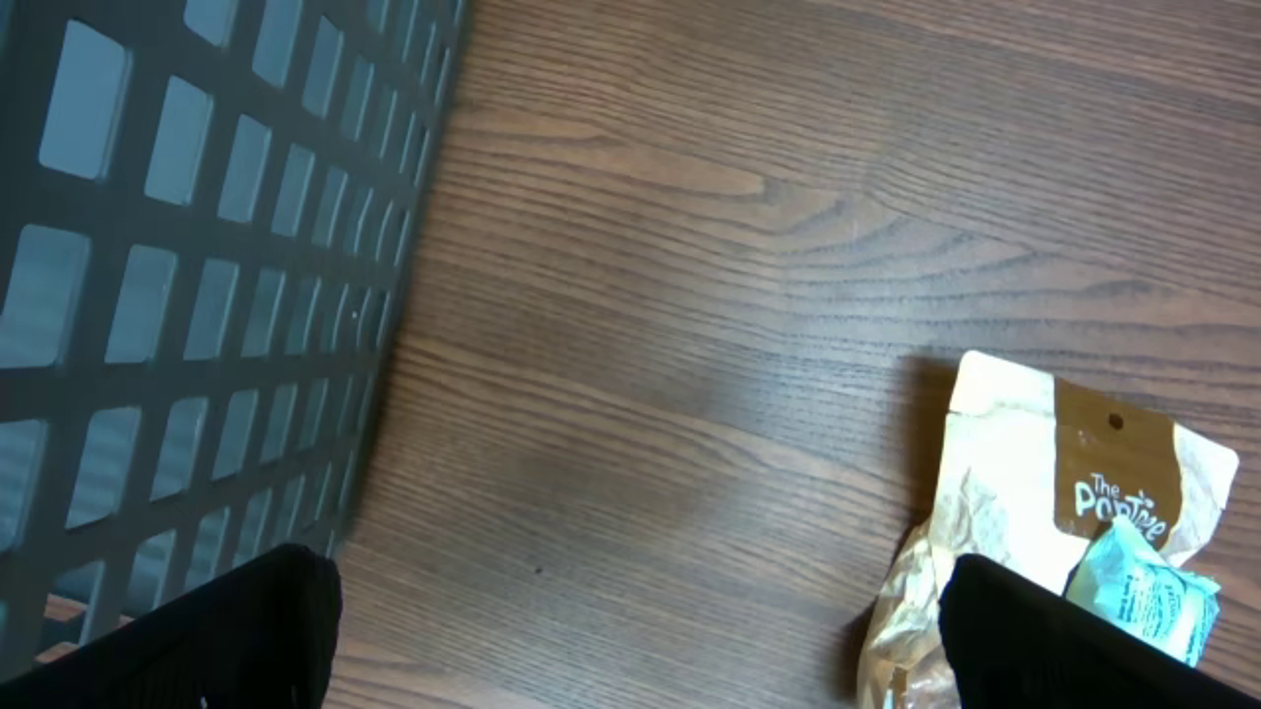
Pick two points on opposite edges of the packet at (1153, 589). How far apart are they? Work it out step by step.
Real size ≈ 5.1 cm
Edge pixels: (1088, 553), (1212, 622)
Size in the image = sqrt((1212 - 1088)^2 + (622 - 553)^2) = 142 px
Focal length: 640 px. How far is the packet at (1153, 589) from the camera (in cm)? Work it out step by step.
Distance = focal length * real size / size in the image = 640 * 5.1 / 142 = 23.0 cm
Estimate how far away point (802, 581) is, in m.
0.313
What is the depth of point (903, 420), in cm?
30.9
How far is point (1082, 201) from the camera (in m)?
0.301
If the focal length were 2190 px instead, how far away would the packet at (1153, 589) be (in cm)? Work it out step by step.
Distance = focal length * real size / size in the image = 2190 * 5.1 / 142 = 78.7 cm
